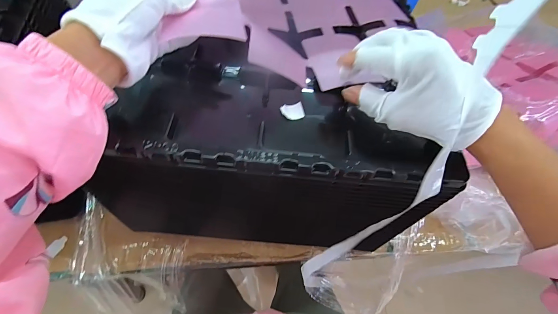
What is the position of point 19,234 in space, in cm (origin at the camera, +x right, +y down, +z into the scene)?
(-18.1, 5.4, 19.1)

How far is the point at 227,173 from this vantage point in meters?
0.419

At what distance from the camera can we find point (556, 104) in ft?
1.279

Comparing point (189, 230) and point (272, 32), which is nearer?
point (272, 32)

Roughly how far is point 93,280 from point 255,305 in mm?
753

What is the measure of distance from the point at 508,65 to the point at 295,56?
17.81 inches

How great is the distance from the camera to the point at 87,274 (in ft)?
1.238

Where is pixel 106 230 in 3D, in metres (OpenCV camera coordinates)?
(-0.250, 0.106, 0.397)

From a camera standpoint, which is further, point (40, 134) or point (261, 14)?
point (261, 14)

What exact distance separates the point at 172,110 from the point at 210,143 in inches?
2.35

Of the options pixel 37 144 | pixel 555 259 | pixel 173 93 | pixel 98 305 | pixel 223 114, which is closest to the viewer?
pixel 37 144

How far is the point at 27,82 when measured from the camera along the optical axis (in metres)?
0.162

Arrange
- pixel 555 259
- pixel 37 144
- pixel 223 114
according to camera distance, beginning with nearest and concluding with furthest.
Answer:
pixel 37 144
pixel 555 259
pixel 223 114

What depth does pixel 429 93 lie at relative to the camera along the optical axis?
0.659 ft

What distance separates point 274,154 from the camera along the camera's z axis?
234mm

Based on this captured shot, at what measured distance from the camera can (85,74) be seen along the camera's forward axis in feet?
0.617

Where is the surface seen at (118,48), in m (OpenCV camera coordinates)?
(-0.115, -0.078, 0.196)

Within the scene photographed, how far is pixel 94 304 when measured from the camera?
383mm

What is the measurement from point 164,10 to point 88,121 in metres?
0.115

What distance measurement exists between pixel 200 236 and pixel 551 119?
1.791 feet

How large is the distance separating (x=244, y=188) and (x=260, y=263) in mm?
112

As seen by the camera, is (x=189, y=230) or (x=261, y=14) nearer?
(x=261, y=14)

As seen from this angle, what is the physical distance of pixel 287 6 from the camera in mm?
358
